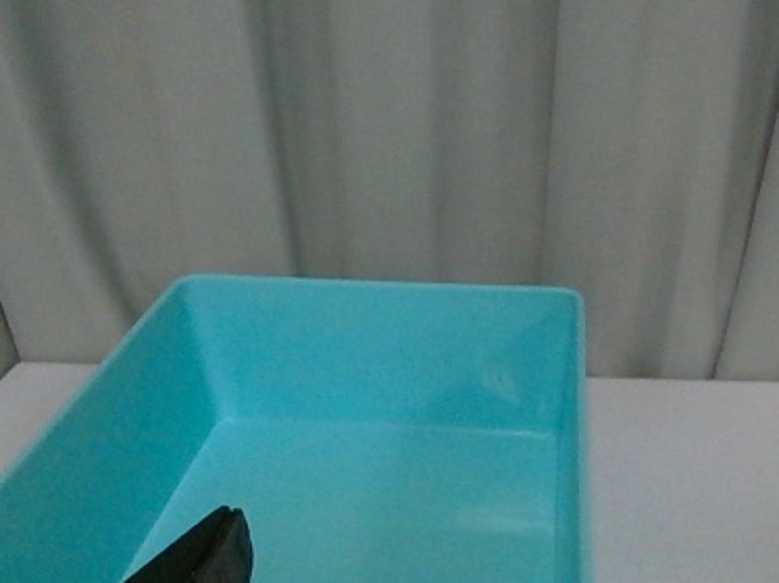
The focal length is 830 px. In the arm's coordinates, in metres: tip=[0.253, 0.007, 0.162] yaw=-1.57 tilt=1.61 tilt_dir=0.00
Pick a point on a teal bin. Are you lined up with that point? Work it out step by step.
Teal bin: pixel (394, 436)
Spot straight below the gripper: below the image
Offset right in the image ≈ -0.066 m
Offset up in the image ≈ 0.355 m
Image right, in the arm's axes = (cos(yaw), sin(yaw)) = (cos(-1.57), sin(-1.57)) = (0.001, -1.000)
Image up, in the arm's axes = (-sin(yaw), cos(yaw)) = (1.000, 0.001)
Move = offset right * image right + offset up * image up = -0.066 * (0.001, -1.000) + 0.355 * (1.000, 0.001) = (0.355, 0.066) m
Target = tip + move = (0.253, 0.007) + (0.355, 0.066) = (0.608, 0.073) m
Distance to move = sqrt(0.355^2 + 0.066^2) = 0.361 m
Lined up (within 0.02 m)? 0.361 >= 0.02, so no
